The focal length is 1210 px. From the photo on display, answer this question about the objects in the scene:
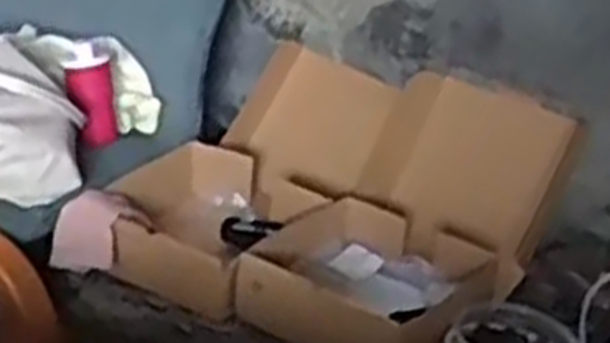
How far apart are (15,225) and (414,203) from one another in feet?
2.047

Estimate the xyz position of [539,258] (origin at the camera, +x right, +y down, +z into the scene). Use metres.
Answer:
(0.371, 0.137, 1.905)

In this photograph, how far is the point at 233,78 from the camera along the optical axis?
2.044 metres

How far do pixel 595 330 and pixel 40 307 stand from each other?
804 millimetres

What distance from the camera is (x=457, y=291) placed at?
1696 millimetres

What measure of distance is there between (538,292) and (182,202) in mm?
560

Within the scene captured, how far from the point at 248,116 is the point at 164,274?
46.7 centimetres

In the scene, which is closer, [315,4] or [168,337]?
[168,337]

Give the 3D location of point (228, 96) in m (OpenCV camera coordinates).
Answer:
(-0.130, -0.128, 2.050)

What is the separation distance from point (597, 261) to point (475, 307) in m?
0.292

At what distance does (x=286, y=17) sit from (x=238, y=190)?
0.338 metres

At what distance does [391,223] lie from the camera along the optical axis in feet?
5.614

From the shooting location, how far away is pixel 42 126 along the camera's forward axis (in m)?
1.612

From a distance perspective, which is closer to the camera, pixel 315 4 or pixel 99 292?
pixel 99 292

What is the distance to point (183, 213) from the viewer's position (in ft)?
6.140

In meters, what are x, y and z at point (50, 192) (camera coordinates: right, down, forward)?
(-0.343, 0.028, 1.618)

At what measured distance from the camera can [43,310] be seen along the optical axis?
1.571m

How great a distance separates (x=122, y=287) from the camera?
5.400 ft

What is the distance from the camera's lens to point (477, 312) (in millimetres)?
1670

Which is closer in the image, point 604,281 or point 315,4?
point 604,281

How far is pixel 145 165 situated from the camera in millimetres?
1862
